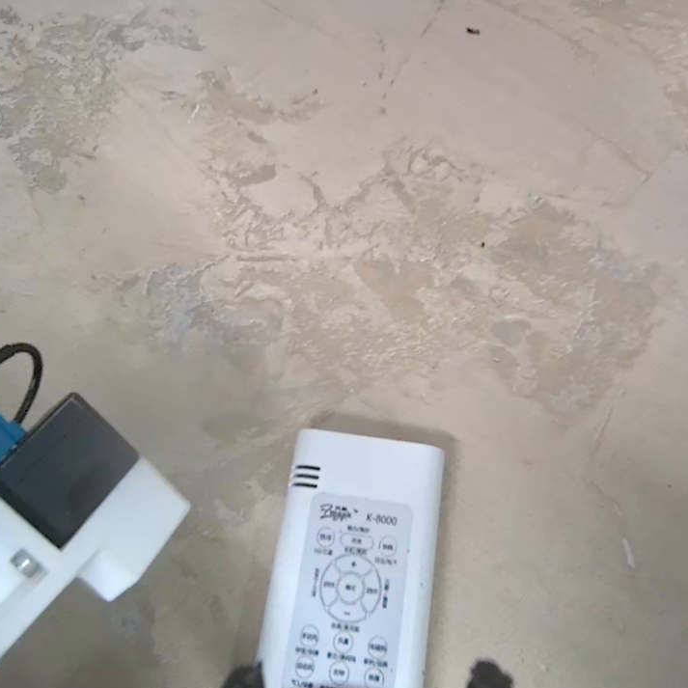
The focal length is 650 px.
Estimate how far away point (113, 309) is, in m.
0.292
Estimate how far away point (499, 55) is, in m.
0.334
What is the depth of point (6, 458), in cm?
16.4
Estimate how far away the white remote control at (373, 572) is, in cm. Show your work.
Real size: about 5.4 cm
Edges: (274, 563), (432, 578)
Apparent size = sqrt((432 - 274)^2 + (578 - 563)^2) = 159 px
Depth = focal length * real size / apparent size = 650 * 5.4 / 159 = 22.1 cm
